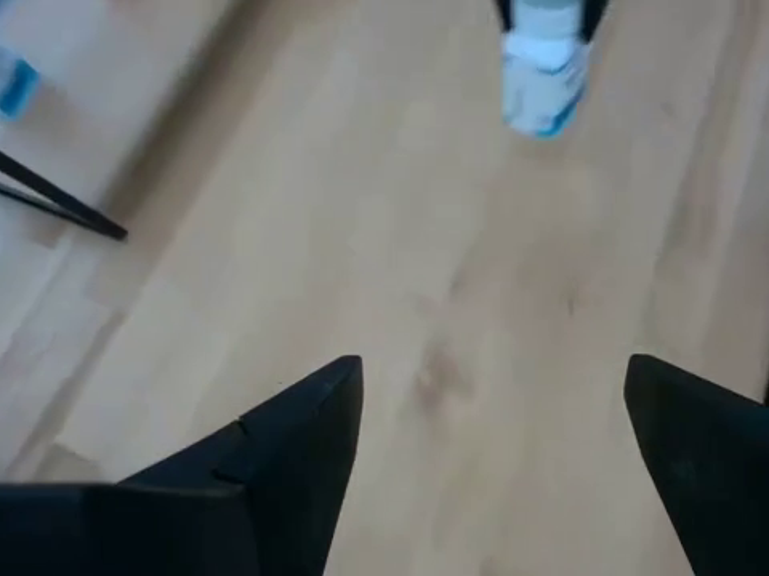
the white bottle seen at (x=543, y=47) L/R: right
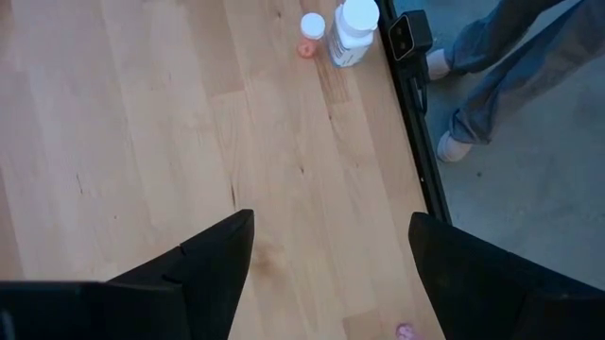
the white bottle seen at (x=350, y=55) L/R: right
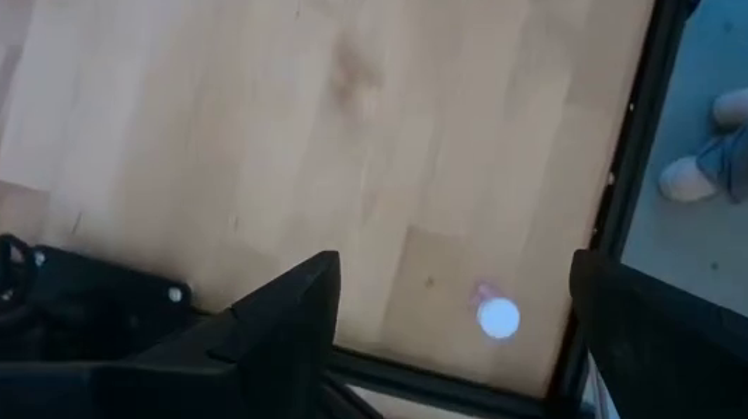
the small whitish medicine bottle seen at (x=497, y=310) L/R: right
